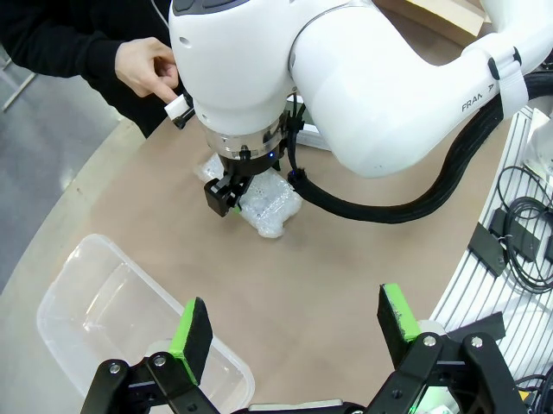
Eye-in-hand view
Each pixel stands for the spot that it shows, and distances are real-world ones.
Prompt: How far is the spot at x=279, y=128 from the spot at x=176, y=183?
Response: Approximately 303mm

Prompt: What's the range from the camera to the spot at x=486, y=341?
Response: Approximately 84mm

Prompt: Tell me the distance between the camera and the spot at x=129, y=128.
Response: Approximately 1706mm

